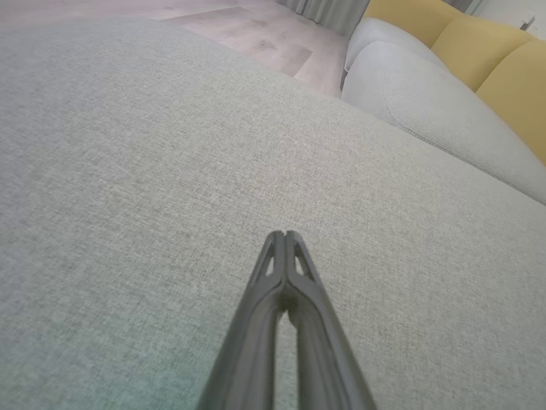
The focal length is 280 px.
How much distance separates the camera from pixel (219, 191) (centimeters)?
Its depth is about 17.3 cm.
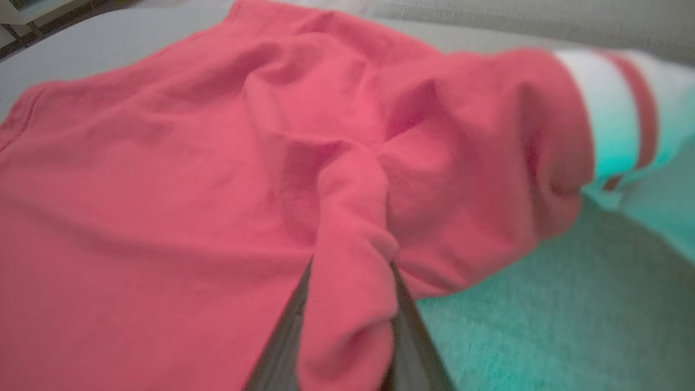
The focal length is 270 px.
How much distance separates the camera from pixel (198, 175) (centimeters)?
Its depth is about 14.6 cm.
